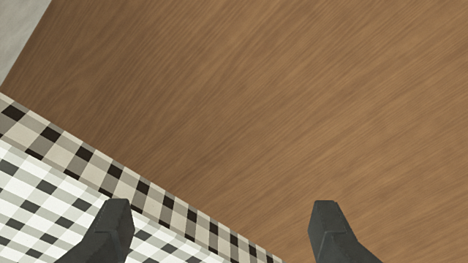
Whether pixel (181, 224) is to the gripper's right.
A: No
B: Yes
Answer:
A: No
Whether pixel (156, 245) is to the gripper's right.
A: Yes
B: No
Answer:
B: No
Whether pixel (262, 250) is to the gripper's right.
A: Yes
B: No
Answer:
A: Yes
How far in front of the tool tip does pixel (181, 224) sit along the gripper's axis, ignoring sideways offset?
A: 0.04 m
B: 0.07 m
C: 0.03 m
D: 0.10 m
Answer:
C: 0.03 m
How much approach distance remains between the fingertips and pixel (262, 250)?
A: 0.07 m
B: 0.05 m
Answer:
B: 0.05 m
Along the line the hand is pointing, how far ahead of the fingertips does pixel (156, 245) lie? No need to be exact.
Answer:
0.02 m.
